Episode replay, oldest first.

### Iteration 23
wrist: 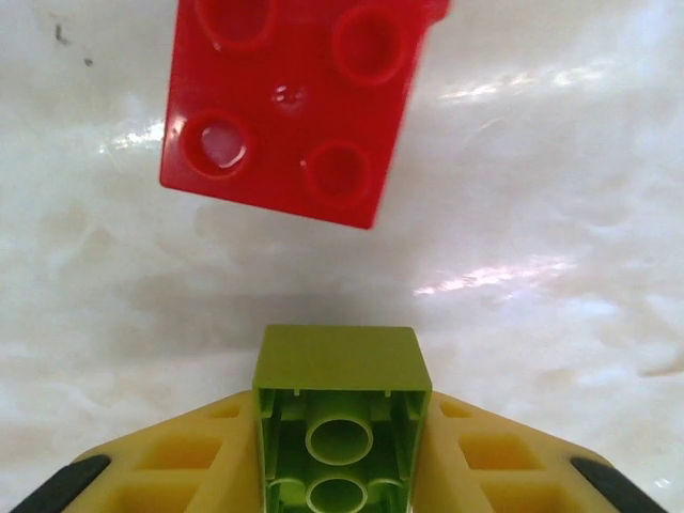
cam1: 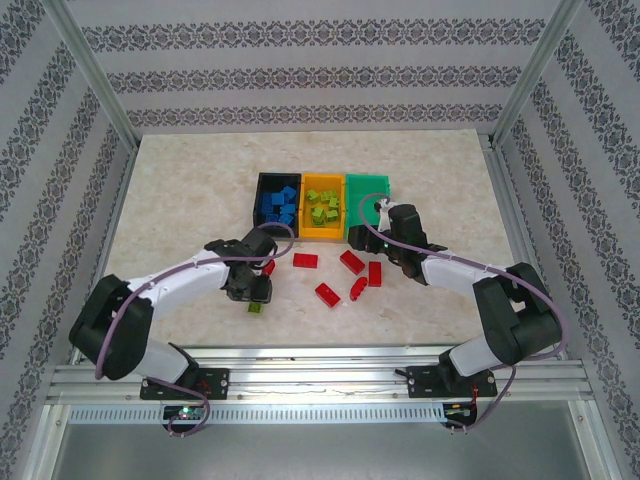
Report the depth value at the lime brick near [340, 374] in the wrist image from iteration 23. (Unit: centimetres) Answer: About 8.1 cm.

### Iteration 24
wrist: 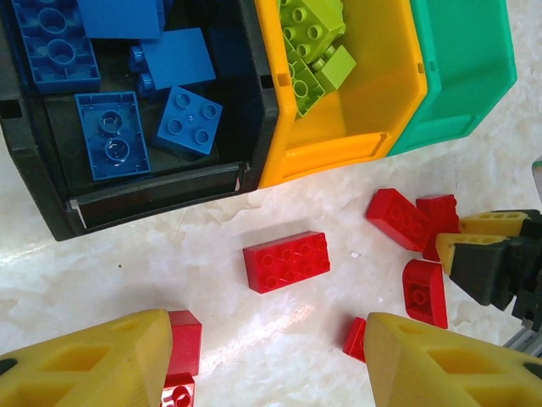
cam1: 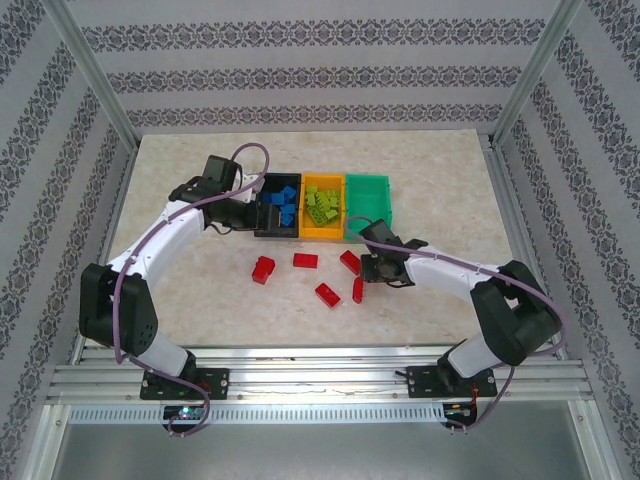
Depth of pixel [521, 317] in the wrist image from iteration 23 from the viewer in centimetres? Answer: Estimated at 11.6 cm.
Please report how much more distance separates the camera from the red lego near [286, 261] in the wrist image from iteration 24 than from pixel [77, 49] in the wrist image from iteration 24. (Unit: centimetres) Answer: The red lego near [286, 261] in the wrist image from iteration 24 is farther by 6.5 cm.
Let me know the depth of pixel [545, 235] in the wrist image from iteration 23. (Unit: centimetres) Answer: Pixel [545, 235] in the wrist image from iteration 23 sits about 10.8 cm away.
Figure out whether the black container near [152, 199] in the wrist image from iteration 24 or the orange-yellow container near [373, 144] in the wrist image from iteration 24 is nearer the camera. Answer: The black container is in front.
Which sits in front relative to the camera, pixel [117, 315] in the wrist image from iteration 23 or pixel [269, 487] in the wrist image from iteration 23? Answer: Pixel [269, 487] in the wrist image from iteration 23 is closer.
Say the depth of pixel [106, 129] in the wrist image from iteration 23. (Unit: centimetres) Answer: It's roughly 9.0 cm from the lens.
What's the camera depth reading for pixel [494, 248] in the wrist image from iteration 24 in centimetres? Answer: Looks like 25.8 cm.
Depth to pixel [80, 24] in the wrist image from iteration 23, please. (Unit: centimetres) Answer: The depth is 8.3 cm.
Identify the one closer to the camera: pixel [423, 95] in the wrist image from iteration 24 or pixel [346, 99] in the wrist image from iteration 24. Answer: Pixel [423, 95] in the wrist image from iteration 24, it seems.
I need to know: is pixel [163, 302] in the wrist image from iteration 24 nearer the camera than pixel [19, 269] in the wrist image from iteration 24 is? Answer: no
